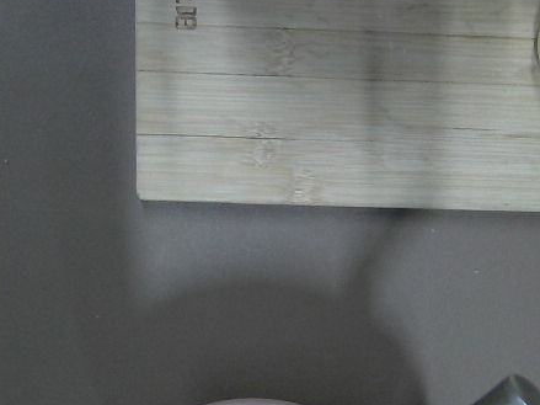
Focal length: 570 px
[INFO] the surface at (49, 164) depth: 11.6 in
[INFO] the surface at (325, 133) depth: 11.2 in
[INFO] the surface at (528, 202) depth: 11.8 in
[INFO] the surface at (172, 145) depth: 11.1 in
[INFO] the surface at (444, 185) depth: 11.6 in
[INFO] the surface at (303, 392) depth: 12.9 in
